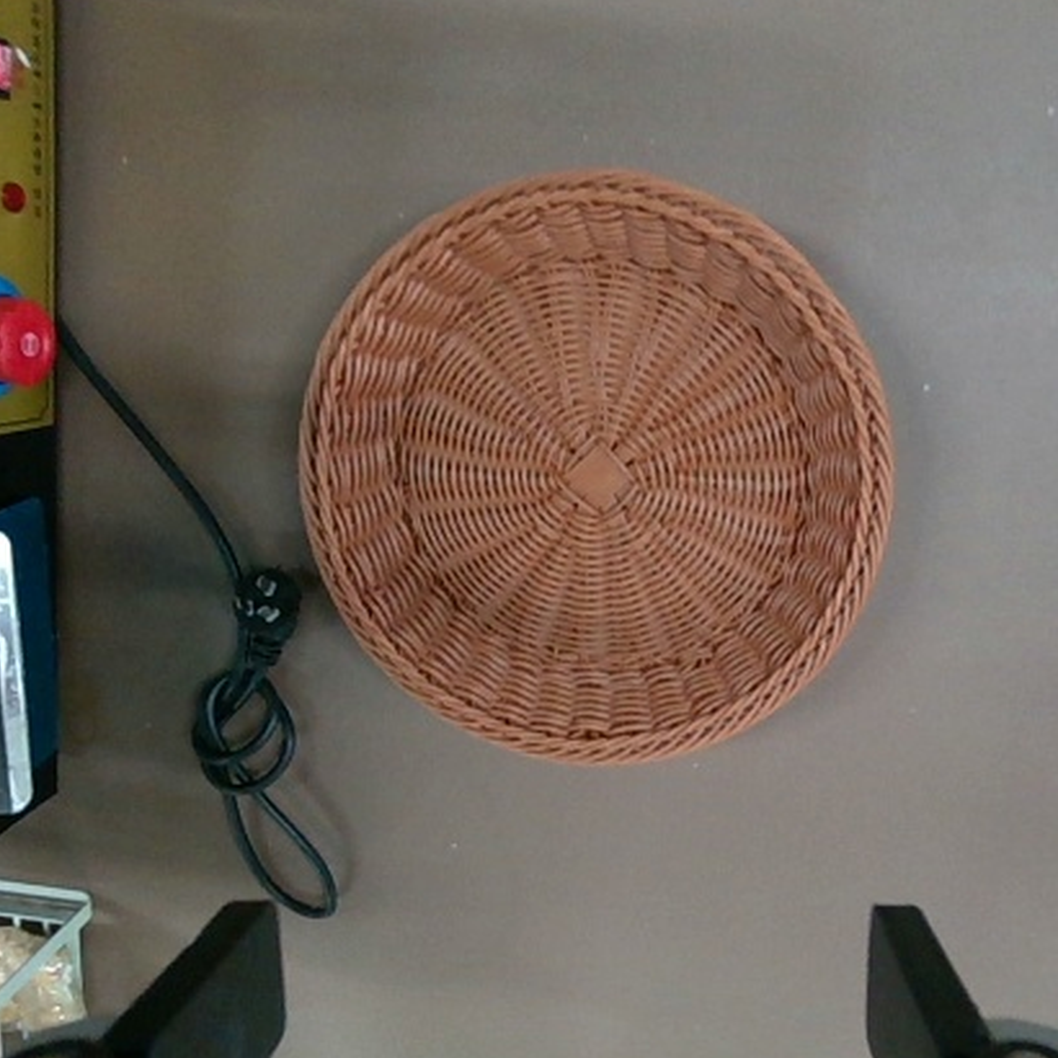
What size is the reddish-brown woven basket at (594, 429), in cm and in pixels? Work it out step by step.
Physical size ≈ 29.1 cm
Edges: (597, 171), (597, 762)
Apparent size = 762 − 171 = 591 px
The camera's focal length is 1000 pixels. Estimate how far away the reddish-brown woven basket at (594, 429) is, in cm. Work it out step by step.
Distance = focal length × physical size ÷ apparent size = 1000 × 29.1 ÷ 591 = 49.2 cm
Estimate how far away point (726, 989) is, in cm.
63.4
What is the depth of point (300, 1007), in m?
0.659
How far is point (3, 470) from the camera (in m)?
0.506
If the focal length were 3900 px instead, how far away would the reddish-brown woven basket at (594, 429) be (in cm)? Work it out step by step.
Distance = focal length × physical size ÷ apparent size = 3900 × 29.1 ÷ 591 = 192.0 cm
